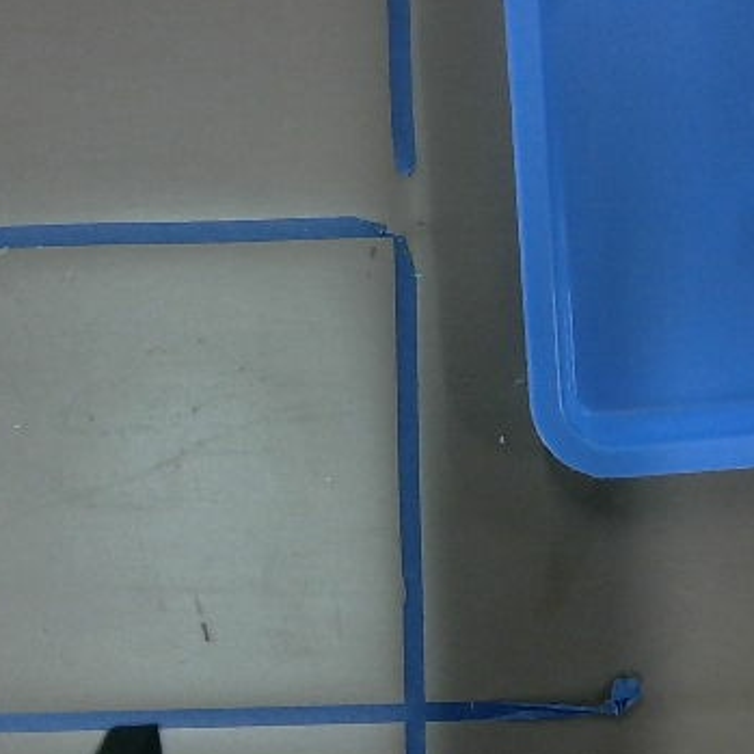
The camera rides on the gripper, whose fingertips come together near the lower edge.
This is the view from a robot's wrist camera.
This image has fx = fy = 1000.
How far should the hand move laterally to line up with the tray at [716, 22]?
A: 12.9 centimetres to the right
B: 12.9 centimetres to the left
A
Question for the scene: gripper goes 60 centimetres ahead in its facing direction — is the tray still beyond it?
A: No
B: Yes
A
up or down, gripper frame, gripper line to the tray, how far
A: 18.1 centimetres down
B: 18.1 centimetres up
B
